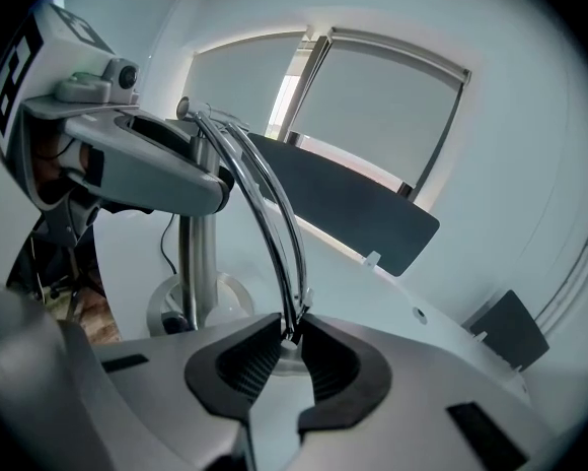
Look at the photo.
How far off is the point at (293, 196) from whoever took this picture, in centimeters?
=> 57.9
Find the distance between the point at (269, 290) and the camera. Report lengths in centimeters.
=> 29.7
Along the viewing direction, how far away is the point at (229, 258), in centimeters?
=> 33.3
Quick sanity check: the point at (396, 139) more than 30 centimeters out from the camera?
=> Yes.
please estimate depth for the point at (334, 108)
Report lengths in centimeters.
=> 62.3
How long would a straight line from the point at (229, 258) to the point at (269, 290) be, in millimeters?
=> 120
